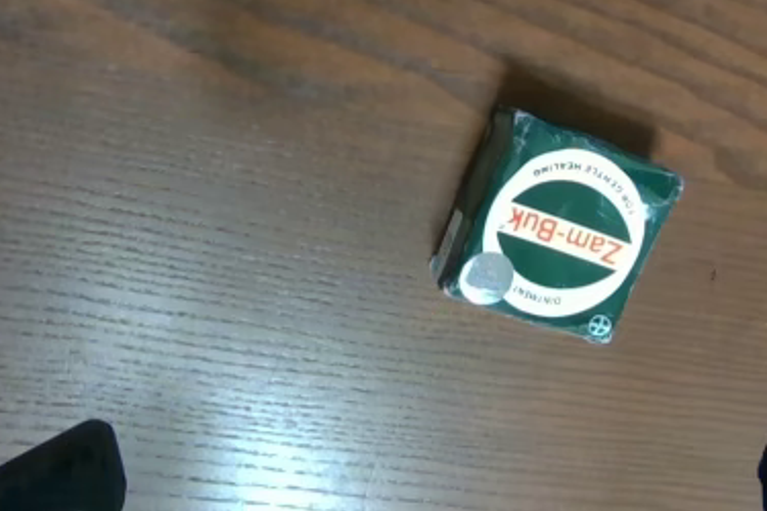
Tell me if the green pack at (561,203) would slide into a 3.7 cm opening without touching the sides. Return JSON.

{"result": false}

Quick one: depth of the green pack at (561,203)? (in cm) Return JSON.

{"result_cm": 20.9}

